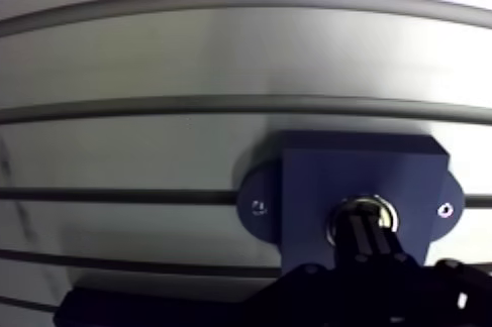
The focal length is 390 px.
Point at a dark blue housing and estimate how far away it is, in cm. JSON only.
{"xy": [358, 167], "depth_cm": 16.7}
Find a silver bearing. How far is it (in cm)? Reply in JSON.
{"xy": [387, 212], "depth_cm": 17.5}
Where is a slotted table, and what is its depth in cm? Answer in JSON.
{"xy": [171, 131], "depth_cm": 18.1}
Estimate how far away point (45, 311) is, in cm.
24.6
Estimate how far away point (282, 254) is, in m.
0.19
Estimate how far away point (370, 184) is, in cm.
17.0
